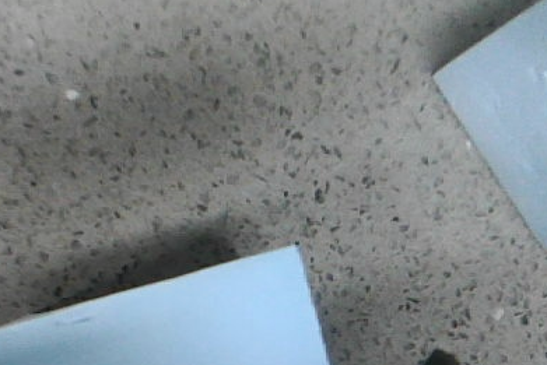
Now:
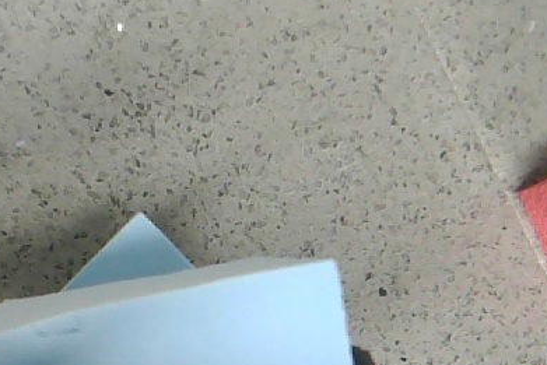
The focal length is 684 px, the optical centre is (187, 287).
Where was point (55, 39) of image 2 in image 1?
out of view
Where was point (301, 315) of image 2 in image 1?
moved
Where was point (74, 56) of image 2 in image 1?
out of view
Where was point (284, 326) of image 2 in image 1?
moved
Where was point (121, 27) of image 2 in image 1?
out of view
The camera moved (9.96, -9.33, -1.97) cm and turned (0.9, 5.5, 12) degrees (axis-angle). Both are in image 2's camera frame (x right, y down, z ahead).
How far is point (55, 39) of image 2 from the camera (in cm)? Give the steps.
Match in image 1: out of view, so can't triangulate
Depth ≈ 23.1 cm
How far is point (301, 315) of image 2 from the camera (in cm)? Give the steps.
Match in image 1: it moved, so can't triangulate
Depth ≈ 10.5 cm
